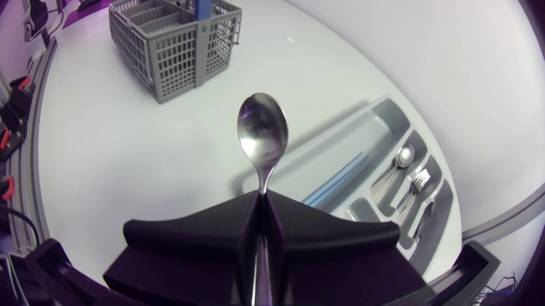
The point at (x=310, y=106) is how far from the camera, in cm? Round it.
Somewhere near 33 cm.
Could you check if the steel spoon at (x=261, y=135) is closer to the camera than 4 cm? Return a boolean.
False
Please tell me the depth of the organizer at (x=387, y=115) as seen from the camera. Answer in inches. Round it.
14 in from the camera.
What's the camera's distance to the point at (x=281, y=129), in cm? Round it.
About 10 cm.
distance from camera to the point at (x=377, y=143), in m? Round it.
0.33 m from the camera.
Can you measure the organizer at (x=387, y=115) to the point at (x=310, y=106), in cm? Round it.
Roughly 18 cm.
